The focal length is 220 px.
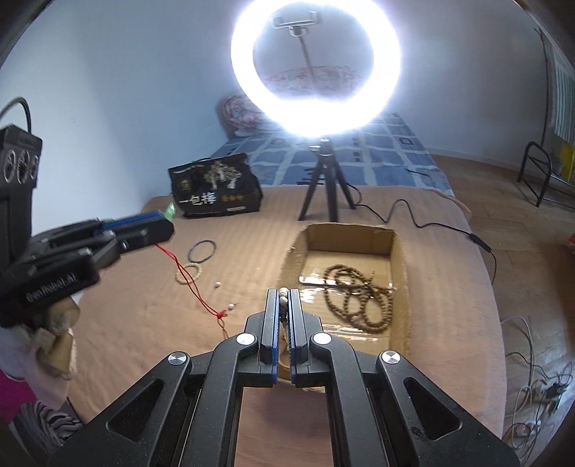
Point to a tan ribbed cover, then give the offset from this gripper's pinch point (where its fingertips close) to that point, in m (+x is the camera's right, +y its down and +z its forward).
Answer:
(151, 309), offset (-0.274, 0.110, 0.254)

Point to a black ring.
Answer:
[202,251]

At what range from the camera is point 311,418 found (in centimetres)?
21.2

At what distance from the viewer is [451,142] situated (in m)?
1.20

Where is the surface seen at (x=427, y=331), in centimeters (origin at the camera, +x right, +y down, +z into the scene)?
(21.7, 13.9, 25.8)

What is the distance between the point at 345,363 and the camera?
0.208 ft

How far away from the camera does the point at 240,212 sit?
55.8 centimetres

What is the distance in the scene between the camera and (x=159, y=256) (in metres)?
0.50

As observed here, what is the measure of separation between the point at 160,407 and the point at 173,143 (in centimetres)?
97.7

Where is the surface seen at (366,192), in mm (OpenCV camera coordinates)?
(214, -119, 528)

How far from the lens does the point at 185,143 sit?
868 mm

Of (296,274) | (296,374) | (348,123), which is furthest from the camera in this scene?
(296,274)

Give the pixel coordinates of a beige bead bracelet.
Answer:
(190,273)

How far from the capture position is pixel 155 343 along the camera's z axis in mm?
324

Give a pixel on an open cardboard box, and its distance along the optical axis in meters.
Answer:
[399,273], 0.300 meters

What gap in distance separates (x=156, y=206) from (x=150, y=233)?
0.67 m

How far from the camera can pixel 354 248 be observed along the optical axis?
0.39m

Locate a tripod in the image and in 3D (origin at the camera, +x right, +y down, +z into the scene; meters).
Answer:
(331,190), at (0.088, -0.087, 0.387)

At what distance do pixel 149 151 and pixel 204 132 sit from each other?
14.71 inches

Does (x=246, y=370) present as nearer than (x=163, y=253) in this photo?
Yes

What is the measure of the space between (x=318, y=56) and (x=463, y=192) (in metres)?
1.22

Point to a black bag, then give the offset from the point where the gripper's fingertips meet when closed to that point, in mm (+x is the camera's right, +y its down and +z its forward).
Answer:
[215,186], offset (-169, -166, 398)

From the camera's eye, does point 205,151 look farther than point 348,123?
Yes
